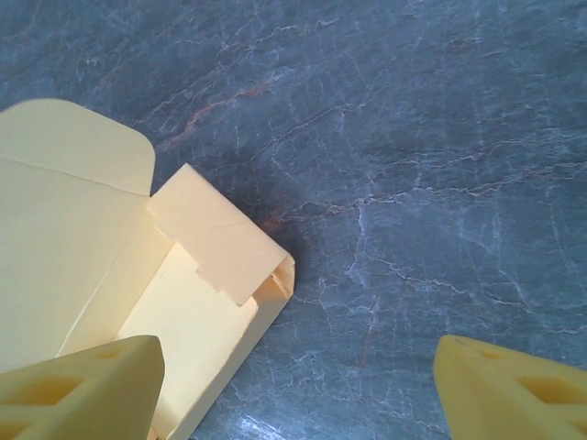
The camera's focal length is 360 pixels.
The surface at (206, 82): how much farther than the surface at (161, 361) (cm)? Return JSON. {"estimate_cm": 18.9}
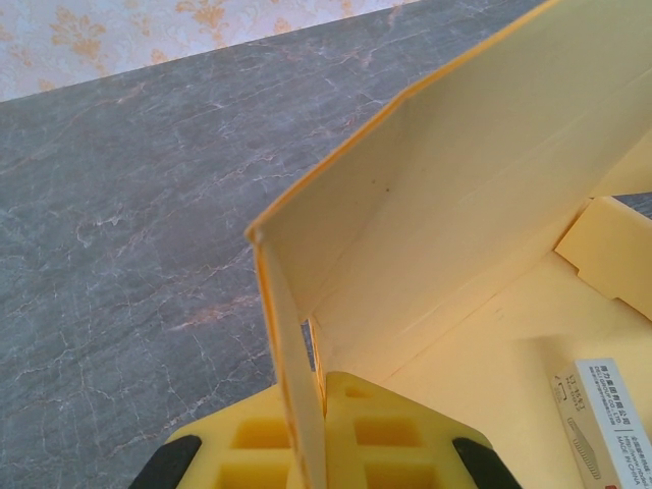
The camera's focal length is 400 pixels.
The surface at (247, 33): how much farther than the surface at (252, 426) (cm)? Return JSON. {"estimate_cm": 35.8}
